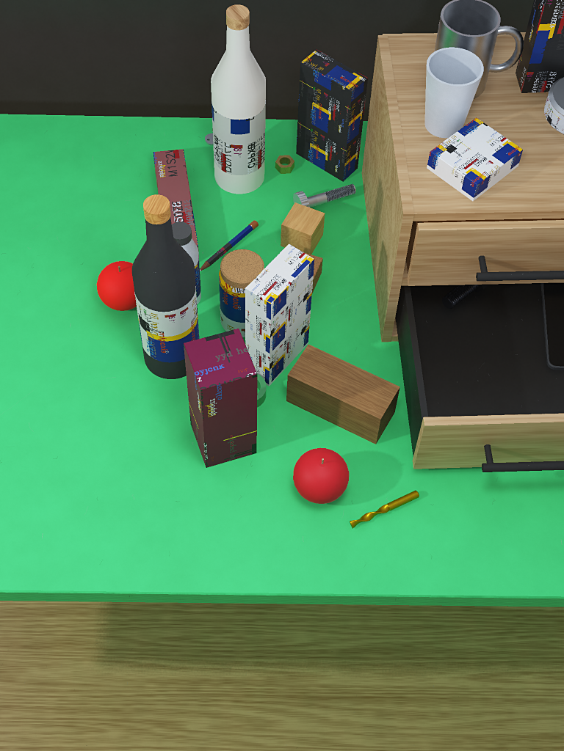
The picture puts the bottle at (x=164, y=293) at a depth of 132 centimeters.
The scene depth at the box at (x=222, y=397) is 128 centimeters.
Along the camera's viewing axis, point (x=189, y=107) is 198 centimeters out.
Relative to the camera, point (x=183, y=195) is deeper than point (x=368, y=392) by 21 centimeters.
